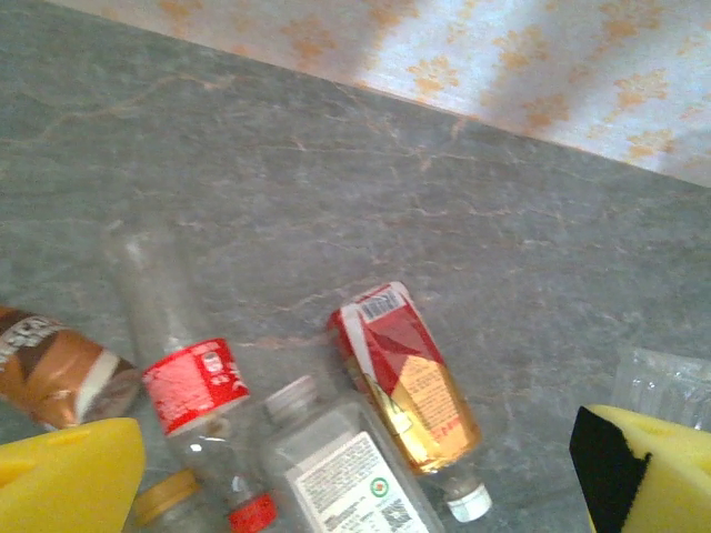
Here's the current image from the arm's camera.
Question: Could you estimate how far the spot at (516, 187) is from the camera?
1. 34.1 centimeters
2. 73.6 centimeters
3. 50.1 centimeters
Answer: 3

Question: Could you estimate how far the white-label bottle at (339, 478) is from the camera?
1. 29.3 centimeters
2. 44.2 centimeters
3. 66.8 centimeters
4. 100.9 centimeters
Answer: 1

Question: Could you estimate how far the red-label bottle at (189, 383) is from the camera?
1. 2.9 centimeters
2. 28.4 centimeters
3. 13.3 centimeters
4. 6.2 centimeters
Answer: 2

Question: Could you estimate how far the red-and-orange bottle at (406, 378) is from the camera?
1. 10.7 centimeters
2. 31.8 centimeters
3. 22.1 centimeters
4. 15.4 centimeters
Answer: 2

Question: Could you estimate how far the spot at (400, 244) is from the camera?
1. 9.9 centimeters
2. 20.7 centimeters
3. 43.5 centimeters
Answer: 3

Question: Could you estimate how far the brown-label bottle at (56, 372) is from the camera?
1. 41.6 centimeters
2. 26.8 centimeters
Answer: 2

